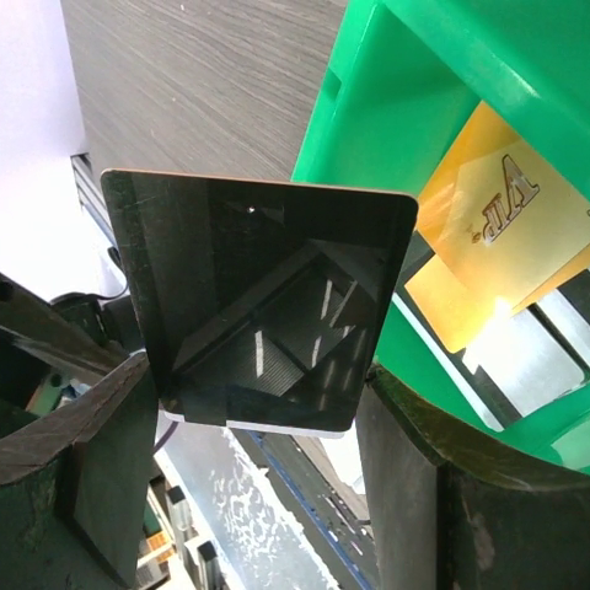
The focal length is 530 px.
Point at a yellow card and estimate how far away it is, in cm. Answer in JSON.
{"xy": [509, 221], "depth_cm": 17.0}
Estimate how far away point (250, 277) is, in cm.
10.7
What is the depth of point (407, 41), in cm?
12.5
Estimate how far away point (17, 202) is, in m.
0.76
